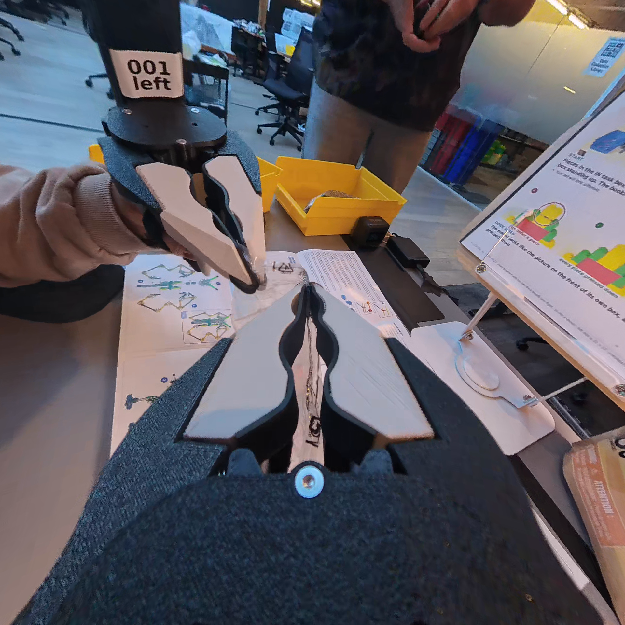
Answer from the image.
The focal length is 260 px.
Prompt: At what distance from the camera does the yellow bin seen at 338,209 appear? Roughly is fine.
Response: Depth: 60 cm.

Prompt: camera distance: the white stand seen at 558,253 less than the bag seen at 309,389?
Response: No

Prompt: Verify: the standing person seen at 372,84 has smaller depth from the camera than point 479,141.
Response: Yes

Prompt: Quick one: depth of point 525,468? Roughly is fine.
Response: Roughly 36 cm.

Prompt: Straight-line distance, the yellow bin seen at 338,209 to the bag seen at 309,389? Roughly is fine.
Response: It comes to 47 cm.

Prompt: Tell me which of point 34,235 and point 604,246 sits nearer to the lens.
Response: Point 34,235, I think.

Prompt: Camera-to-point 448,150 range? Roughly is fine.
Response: Maybe 436 cm.

